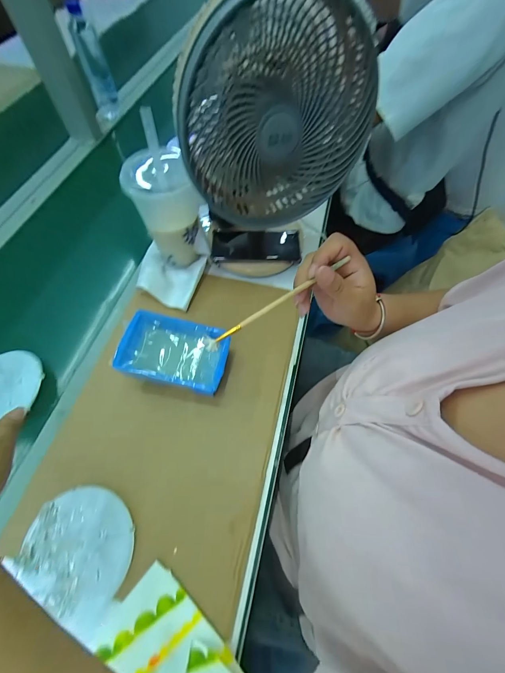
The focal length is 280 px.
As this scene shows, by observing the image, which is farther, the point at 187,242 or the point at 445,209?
the point at 445,209

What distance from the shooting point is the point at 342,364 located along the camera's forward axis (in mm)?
511

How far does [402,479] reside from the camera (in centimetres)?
18.4

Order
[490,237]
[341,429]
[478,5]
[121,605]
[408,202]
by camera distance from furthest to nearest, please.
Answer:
1. [408,202]
2. [490,237]
3. [478,5]
4. [121,605]
5. [341,429]

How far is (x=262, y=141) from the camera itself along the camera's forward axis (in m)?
0.329

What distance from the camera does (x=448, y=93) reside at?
47.0cm

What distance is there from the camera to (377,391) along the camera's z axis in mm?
249

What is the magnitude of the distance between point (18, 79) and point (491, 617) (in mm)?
1835

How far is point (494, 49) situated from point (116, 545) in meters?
0.841

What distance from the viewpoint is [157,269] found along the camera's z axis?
0.524 meters

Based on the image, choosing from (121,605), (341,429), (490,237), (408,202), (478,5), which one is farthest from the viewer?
(408,202)

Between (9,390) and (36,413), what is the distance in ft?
0.175

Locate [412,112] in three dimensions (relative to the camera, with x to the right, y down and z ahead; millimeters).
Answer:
(264, -368, 486)

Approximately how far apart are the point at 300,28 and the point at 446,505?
17.69 inches

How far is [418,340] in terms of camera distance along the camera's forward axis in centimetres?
25.8

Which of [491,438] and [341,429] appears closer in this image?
[491,438]

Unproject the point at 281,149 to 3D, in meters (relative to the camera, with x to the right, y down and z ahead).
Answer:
(0.033, -0.222, 0.343)

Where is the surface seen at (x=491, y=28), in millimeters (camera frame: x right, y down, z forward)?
(324, -416, 407)

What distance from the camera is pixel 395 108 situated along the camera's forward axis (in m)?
0.481

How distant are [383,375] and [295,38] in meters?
0.368

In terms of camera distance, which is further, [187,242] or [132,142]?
[132,142]

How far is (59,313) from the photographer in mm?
766
